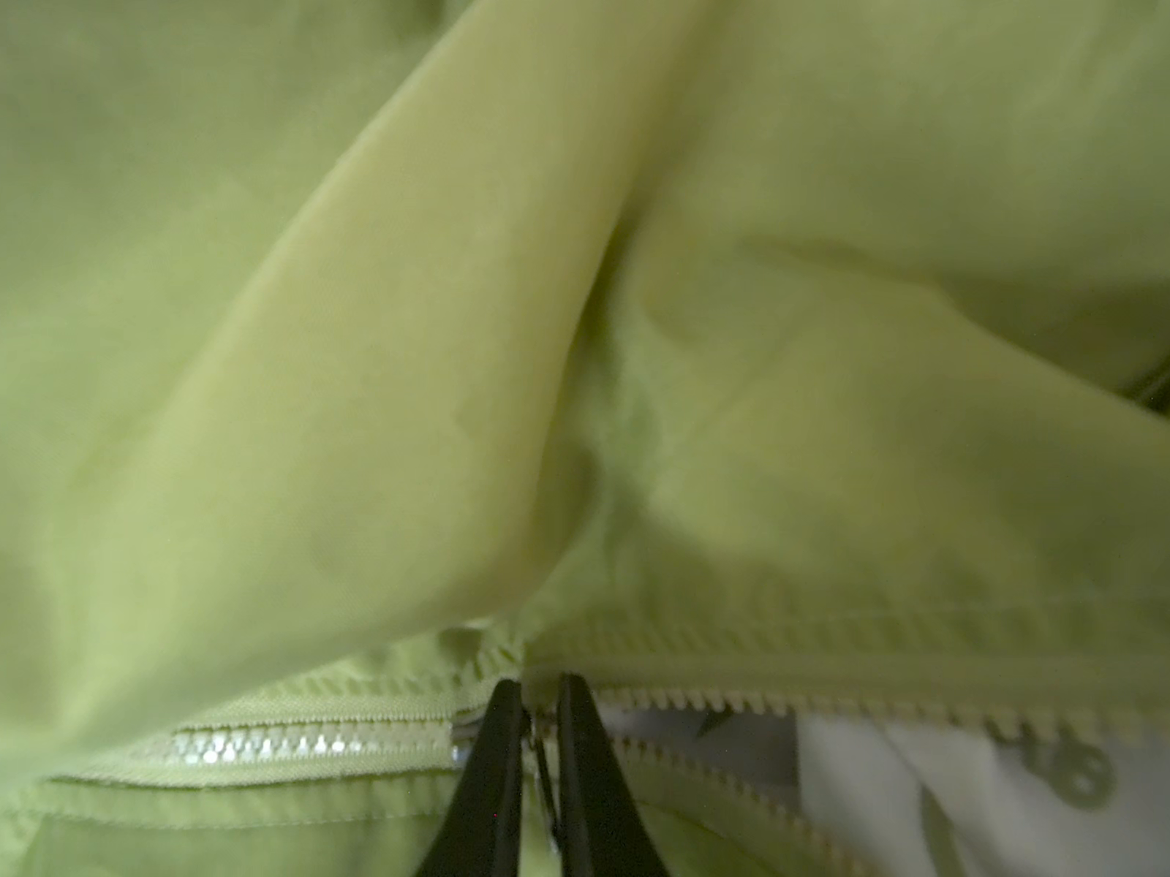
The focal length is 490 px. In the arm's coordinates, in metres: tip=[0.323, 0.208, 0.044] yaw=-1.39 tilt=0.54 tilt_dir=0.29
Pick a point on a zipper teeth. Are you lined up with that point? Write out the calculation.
Zipper teeth: pixel (646, 753)
Going straight down, the gripper lands at: (535, 699)
Error right in the image ~ 0.022 m
Error up in the image ~ -0.009 m
Image right, in the arm's axes = (cos(yaw), sin(yaw)) = (cos(-1.39), sin(-1.39)) = (0.180, -0.984)
Image up, in the arm's axes = (-sin(yaw), cos(yaw)) = (0.984, 0.180)
Move = error right * image right + error up * image up = 0.022 * (0.180, -0.984) + (-0.009) * (0.984, 0.180) = (-0.005, -0.023) m
Target = tip + move = (0.323, 0.208) + (-0.005, -0.023) = (0.318, 0.185) m
Distance to move = sqrt((-0.005)**2 + (-0.023)**2) = 0.024 m
Lined up (within 0.02 m)? 0.024 >= 0.02, so no
